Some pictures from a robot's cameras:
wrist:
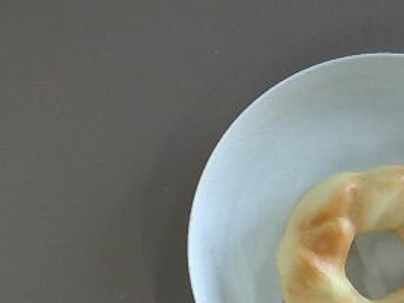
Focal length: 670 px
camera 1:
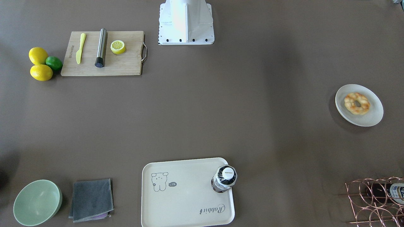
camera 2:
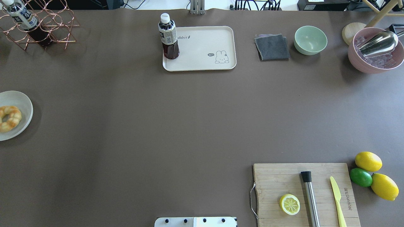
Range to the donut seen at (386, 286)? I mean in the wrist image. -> Approximately 371 mm.
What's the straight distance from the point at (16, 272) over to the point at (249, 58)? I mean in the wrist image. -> Approximately 179 mm.
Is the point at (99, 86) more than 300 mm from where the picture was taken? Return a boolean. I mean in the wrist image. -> True
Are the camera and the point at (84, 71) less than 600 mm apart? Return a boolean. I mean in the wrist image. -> True
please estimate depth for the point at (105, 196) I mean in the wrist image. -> Approximately 378 mm.
